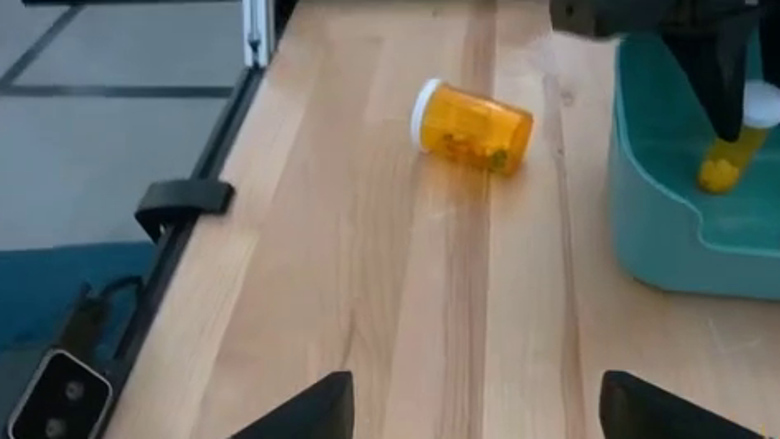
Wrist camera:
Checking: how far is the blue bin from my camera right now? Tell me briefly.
The blue bin has a depth from the camera of 23.1 centimetres.
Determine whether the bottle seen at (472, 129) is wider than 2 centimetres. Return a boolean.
true
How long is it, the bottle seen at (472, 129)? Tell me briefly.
The longest side of the bottle seen at (472, 129) is approximately 7.4 centimetres.
